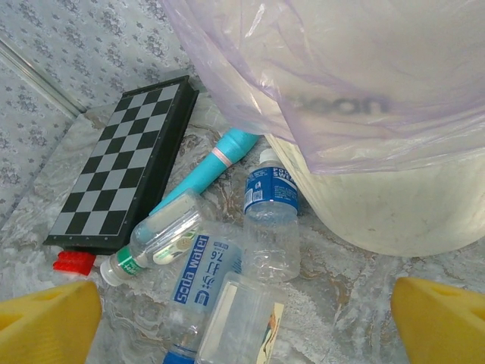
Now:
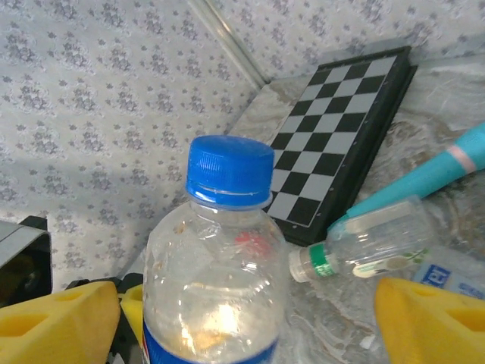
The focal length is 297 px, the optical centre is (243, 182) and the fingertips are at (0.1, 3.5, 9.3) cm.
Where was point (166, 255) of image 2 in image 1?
out of view
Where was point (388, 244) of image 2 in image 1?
[174, 230]
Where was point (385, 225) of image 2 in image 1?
[171, 215]
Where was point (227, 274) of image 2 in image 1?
out of view
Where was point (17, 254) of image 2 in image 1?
out of view
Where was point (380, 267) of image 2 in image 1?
[173, 250]
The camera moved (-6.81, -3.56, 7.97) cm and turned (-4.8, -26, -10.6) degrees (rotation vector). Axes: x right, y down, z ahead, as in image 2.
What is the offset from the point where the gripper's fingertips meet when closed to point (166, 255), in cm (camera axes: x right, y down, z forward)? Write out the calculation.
Same point in image 1: out of view, so can't triangulate
Depth ≈ 10.2 cm
Right of the camera = (x - centre x) * depth / focal length = (166 - 243) * 10.2 / 297 = -2.6 cm
Down from the camera = (y - centre y) * depth / focal length = (255 - 182) * 10.2 / 297 = 2.5 cm
From the fingertips = (right, down, depth) - fingertips = (-2.6, 2.5, 10.2) - (0.1, 3.5, 9.3) = (-2.7, -1.0, 0.9) cm
Would closing now pinch that exact spot? maybe
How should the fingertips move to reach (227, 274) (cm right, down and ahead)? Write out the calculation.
Same point in image 1: out of view, so can't triangulate
Depth ≈ 9.6 cm
Right of the camera = (x - centre x) * depth / focal length = (227 - 243) * 9.6 / 297 = -0.5 cm
Down from the camera = (y - centre y) * depth / focal length = (274 - 182) * 9.6 / 297 = 3.0 cm
From the fingertips = (right, down, depth) - fingertips = (-0.5, 3.0, 9.6) - (0.1, 3.5, 9.3) = (-0.6, -0.5, 0.3) cm
Would closing now pinch that exact spot? yes
